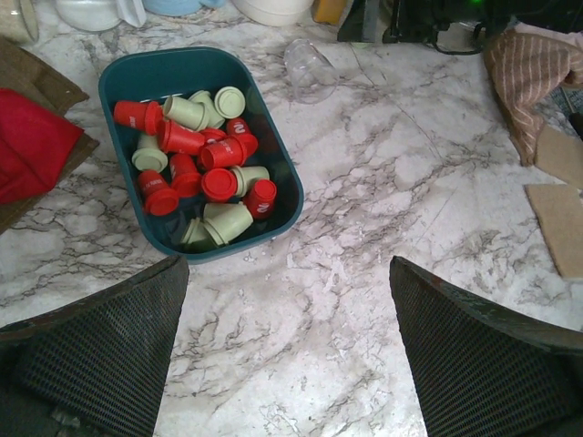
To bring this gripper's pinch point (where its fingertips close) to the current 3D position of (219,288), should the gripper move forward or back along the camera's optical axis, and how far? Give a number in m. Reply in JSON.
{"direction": "forward", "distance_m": 0.225}

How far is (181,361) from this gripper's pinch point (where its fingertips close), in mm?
245

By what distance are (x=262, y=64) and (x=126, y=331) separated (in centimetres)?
48.5

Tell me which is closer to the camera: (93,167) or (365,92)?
(93,167)

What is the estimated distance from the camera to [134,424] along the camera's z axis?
0.337 feet

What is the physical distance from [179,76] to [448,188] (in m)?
0.391

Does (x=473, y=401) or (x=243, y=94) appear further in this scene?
(x=243, y=94)

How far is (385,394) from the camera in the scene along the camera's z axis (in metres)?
0.379

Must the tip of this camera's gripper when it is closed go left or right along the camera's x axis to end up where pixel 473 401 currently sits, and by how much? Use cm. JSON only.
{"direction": "right", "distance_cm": 4.7}

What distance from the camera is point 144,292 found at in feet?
0.357

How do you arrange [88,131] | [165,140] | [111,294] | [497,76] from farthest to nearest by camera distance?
[497,76] → [88,131] → [165,140] → [111,294]

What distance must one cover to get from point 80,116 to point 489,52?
2.215 ft

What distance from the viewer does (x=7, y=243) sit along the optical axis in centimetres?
34.0

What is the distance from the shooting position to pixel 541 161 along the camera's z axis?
58.5 centimetres

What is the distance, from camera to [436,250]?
46.4 centimetres

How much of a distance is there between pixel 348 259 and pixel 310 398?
158 millimetres

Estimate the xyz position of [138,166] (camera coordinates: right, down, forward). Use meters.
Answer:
(-0.165, -0.058, 0.382)

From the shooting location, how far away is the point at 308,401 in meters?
0.356

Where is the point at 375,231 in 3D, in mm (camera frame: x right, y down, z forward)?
(107, 15, 451)

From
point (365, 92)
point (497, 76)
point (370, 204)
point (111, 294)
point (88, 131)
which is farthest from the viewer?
point (497, 76)

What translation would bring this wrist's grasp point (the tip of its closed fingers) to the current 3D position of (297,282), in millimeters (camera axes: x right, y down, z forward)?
(13, 52, 249)

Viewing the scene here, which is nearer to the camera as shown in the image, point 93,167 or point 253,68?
point 93,167

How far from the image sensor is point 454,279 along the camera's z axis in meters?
0.455

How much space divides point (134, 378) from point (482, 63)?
0.752 metres

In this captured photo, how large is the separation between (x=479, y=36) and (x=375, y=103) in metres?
0.280

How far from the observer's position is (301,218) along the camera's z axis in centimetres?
43.0

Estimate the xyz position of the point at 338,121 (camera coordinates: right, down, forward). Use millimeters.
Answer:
(67, -139, 505)
